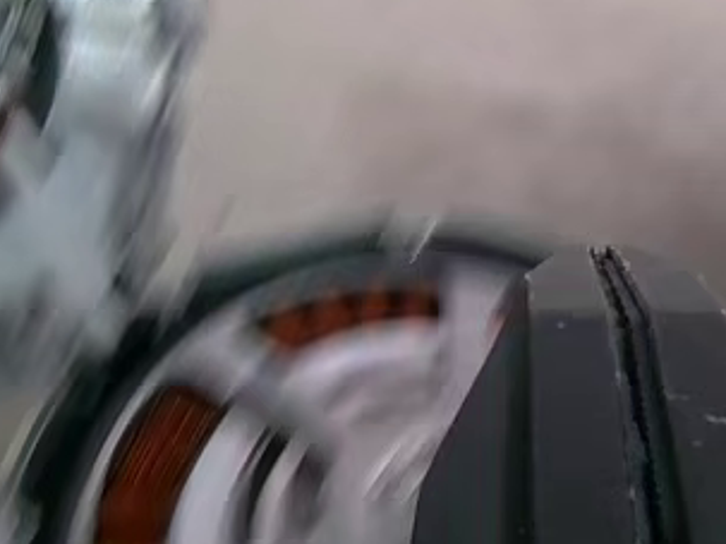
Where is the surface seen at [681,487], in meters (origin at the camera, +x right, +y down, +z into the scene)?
(0.020, 0.014, 0.059)

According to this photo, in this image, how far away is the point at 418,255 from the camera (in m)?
0.107

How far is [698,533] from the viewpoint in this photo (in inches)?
2.24

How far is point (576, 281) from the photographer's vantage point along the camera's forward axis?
8.4 centimetres

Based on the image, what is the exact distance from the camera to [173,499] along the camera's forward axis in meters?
0.093

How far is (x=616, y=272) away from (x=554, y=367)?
2.0 centimetres

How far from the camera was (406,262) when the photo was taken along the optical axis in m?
0.107

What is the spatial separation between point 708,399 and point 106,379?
0.198ft

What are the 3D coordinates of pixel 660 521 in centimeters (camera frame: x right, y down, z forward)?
(1.8, 1.6, 5.8)

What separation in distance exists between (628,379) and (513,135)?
0.378 ft

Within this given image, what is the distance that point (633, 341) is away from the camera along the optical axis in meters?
0.071

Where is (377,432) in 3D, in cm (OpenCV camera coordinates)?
(0.2, 1.6, 9.5)

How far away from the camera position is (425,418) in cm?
9.5

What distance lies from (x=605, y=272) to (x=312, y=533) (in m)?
0.037

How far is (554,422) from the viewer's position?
0.212 feet

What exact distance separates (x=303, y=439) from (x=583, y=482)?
4.1 cm

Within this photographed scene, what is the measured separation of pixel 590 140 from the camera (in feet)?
0.595
